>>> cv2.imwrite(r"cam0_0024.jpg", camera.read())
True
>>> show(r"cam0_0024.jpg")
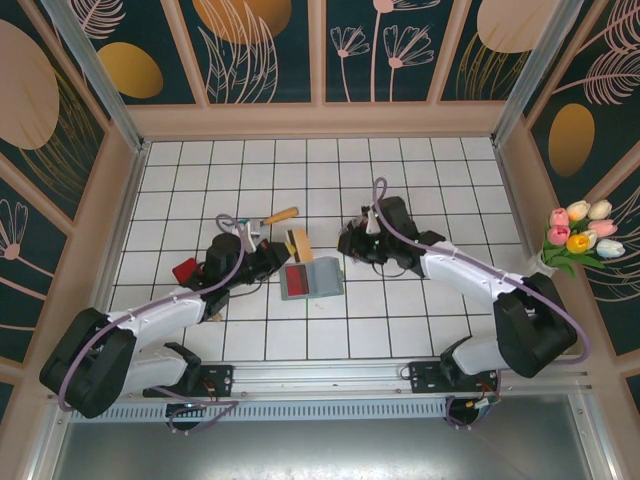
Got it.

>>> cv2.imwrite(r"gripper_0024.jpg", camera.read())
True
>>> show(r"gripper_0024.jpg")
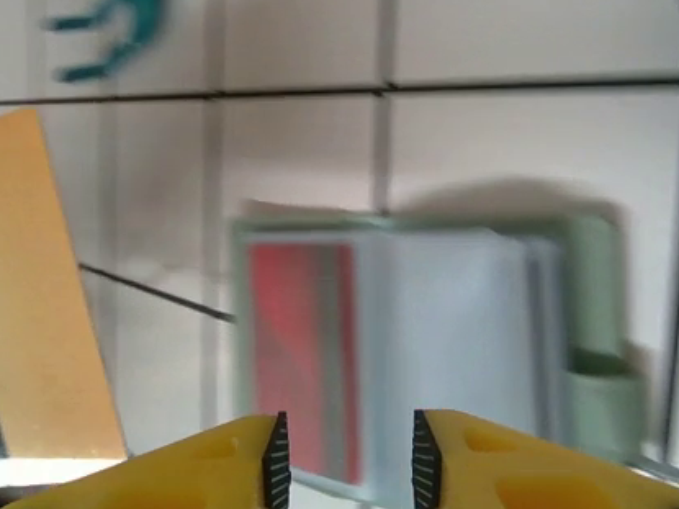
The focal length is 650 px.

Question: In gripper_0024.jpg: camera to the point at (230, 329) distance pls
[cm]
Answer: 29.7

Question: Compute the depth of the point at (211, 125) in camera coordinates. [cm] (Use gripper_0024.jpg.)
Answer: 29.1

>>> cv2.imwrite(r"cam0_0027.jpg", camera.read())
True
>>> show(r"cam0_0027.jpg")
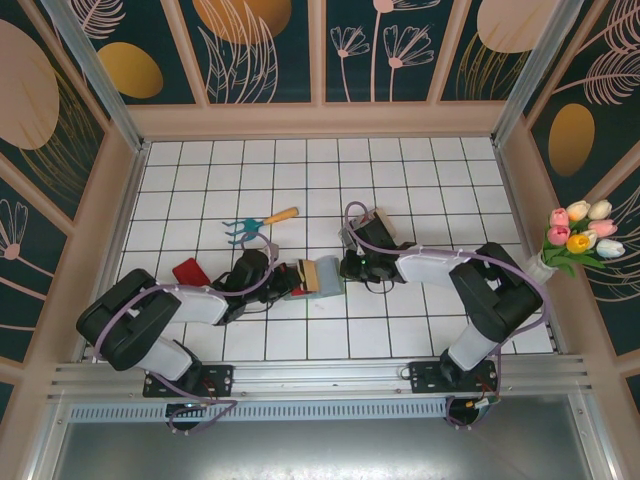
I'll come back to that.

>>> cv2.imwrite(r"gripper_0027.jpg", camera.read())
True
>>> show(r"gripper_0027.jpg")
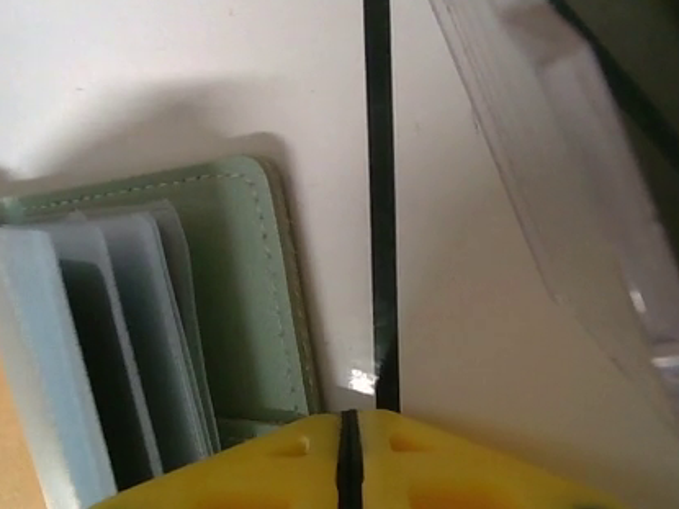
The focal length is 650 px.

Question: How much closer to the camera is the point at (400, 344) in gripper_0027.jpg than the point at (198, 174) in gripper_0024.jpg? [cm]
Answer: 20.8

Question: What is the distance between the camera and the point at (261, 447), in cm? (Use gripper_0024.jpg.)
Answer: 8.0

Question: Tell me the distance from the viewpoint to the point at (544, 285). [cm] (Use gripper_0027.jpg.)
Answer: 8.1

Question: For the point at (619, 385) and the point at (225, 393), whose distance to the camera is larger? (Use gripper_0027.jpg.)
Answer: point at (225, 393)

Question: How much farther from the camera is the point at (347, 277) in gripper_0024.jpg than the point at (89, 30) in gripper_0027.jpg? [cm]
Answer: 12.3

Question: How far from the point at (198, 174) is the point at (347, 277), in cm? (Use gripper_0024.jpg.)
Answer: 10.8

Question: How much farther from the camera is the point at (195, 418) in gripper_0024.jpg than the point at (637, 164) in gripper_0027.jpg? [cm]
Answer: 25.5

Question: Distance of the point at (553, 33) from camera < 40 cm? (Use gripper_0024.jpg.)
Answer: Yep

